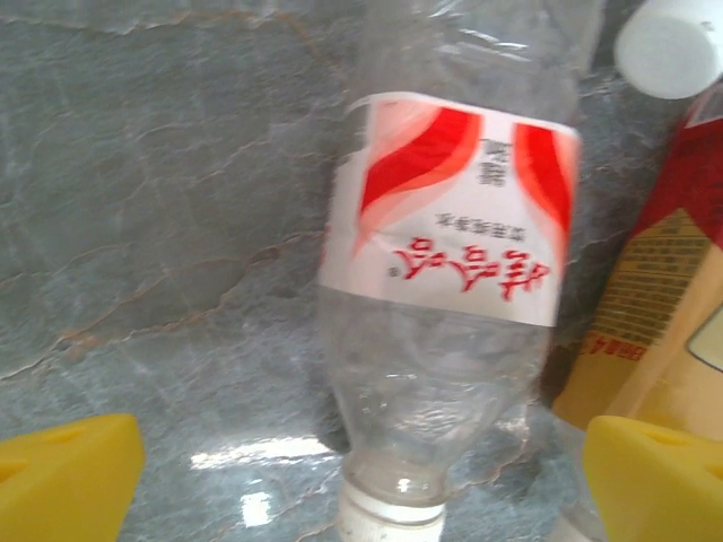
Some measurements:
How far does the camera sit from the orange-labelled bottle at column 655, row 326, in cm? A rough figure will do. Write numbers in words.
thirteen centimetres
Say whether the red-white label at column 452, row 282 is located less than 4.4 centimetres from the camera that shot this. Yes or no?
no
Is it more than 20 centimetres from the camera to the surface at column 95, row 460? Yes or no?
no
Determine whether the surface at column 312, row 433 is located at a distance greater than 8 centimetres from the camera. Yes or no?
yes
